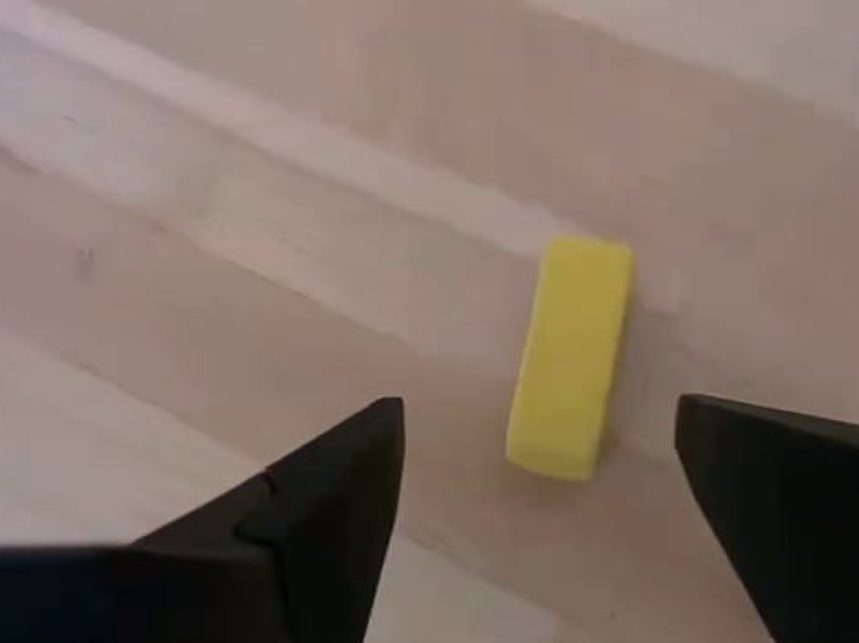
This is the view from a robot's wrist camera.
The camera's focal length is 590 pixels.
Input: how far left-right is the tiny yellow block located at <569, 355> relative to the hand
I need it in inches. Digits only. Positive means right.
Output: 0.3
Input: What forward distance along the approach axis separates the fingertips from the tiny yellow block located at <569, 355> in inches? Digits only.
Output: 1.3
